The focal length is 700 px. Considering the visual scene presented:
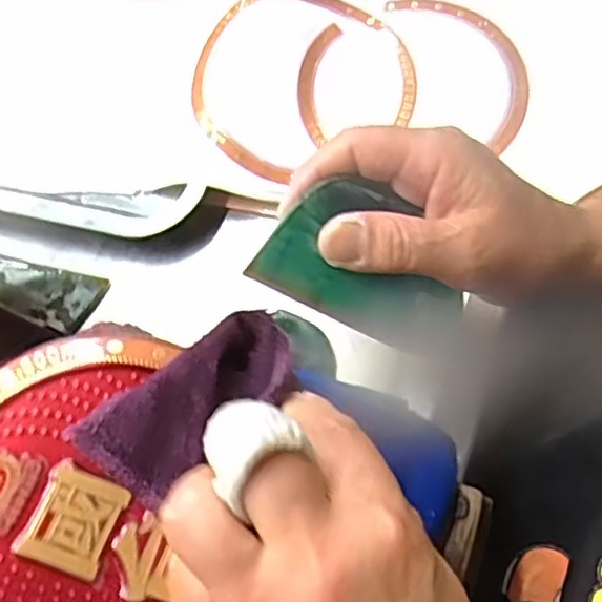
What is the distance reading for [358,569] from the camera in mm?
201

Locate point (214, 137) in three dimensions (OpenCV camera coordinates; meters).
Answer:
(-0.050, -0.096, 0.406)

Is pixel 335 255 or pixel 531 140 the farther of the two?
pixel 531 140

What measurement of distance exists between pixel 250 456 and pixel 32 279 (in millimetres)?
261

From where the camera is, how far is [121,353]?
26.6 centimetres

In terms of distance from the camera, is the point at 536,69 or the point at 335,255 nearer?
the point at 335,255

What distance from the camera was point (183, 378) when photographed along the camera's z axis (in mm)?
256

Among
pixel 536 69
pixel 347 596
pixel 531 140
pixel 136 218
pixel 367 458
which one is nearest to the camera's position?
pixel 347 596

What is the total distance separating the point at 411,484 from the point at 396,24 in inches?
11.98

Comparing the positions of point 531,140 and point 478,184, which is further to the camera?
point 531,140

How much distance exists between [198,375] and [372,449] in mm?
68

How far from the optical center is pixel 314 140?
42.0 centimetres

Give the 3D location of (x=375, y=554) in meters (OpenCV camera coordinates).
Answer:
(0.022, 0.073, 0.204)

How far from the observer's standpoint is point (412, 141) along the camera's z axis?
0.870 ft

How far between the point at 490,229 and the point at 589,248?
0.175 ft

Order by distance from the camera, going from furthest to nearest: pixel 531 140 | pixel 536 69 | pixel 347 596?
1. pixel 531 140
2. pixel 536 69
3. pixel 347 596

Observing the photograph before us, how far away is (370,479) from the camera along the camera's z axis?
0.219m

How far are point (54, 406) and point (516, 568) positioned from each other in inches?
9.25

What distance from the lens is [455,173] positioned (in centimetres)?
26.1

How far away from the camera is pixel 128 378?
26.4 centimetres

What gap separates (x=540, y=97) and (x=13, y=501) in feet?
1.610

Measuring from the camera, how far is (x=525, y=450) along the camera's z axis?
0.349m

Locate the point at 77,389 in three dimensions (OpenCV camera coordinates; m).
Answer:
(-0.079, 0.031, 0.259)
